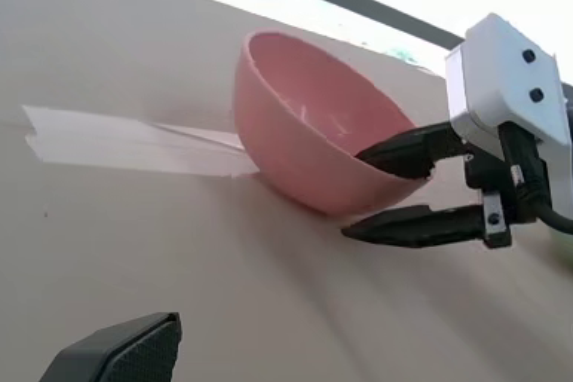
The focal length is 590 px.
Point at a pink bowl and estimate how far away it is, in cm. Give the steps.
Pixel: (318, 136)
Endpoints: (236, 74), (408, 194)
Apparent size = √((408 - 236)² + (194 - 74)²) = 210 px
Real size ≈ 11.7 cm
Depth = focal length · real size / apparent size = 590 · 11.7 / 210 = 32.9 cm
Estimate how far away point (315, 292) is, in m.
0.288
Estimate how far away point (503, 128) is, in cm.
25.1
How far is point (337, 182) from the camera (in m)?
0.323
